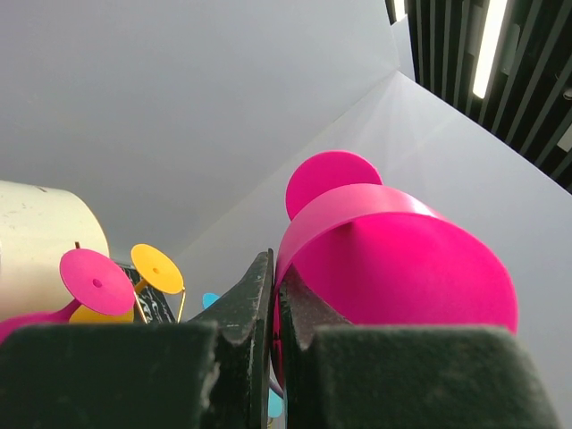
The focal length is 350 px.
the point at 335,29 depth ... 828 millimeters
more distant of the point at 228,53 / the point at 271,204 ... the point at 271,204
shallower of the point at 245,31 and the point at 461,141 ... the point at 245,31
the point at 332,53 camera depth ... 878 millimeters
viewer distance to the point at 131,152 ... 761 millimeters
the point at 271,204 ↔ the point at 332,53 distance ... 440 millimeters
